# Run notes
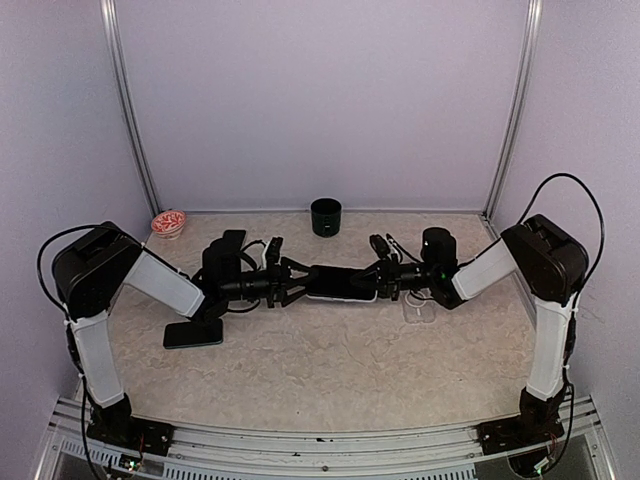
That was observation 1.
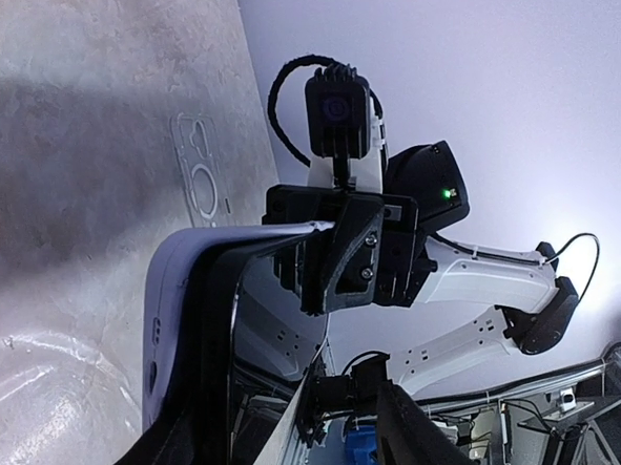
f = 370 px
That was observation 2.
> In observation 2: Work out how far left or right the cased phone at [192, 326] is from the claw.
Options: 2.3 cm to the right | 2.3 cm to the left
2.3 cm to the left
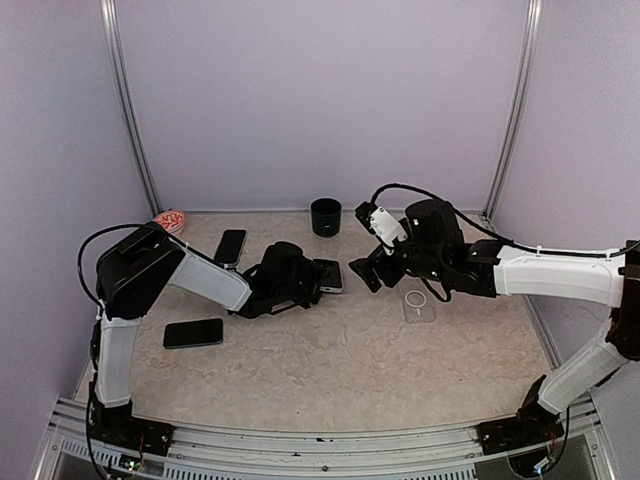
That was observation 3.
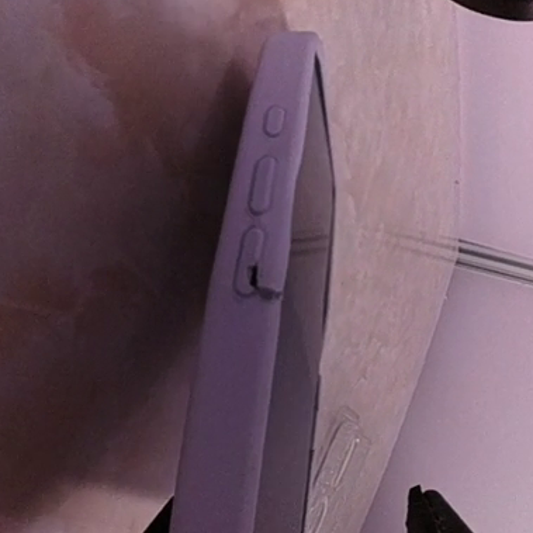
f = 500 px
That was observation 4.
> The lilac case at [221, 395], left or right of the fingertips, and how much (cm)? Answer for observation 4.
1.2 cm to the left
